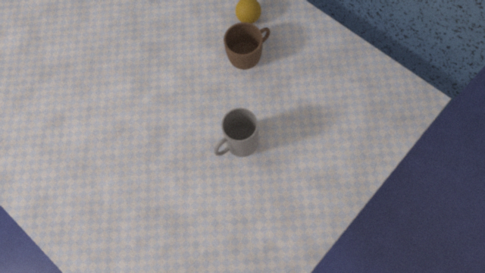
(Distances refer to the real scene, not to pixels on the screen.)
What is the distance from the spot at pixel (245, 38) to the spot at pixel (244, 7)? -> Roughly 7.4 cm.
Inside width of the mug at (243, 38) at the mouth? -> Roughly 8.4 cm.
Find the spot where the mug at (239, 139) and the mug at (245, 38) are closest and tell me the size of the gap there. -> Roughly 14.6 cm.
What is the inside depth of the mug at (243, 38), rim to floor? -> Roughly 7.3 cm.
